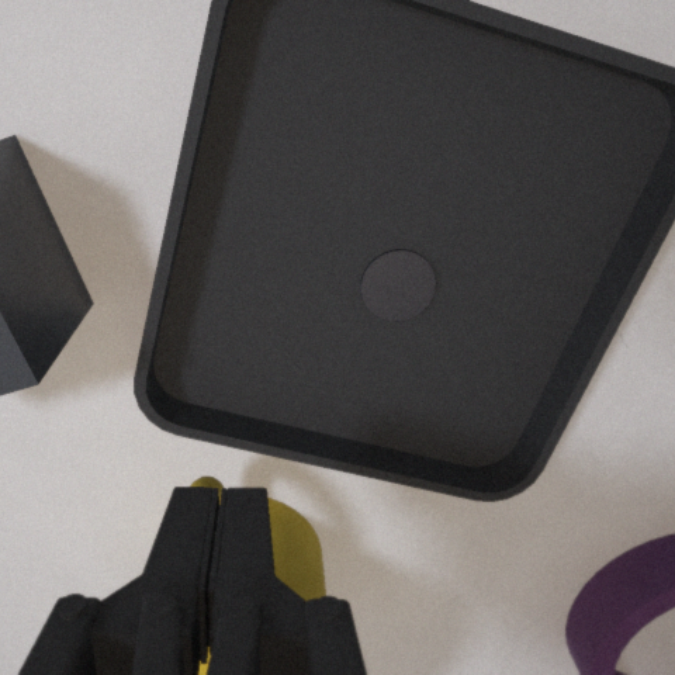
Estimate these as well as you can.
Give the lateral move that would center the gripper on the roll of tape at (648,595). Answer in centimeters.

right 15.4 cm

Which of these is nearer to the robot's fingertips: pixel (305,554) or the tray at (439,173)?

pixel (305,554)

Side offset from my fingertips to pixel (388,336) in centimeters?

right 5.1 cm

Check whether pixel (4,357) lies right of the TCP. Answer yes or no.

no

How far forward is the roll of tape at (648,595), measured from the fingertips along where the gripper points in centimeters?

6.8 cm

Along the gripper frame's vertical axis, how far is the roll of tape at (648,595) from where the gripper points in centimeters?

down 9.1 cm

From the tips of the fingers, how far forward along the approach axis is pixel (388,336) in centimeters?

8.4 cm

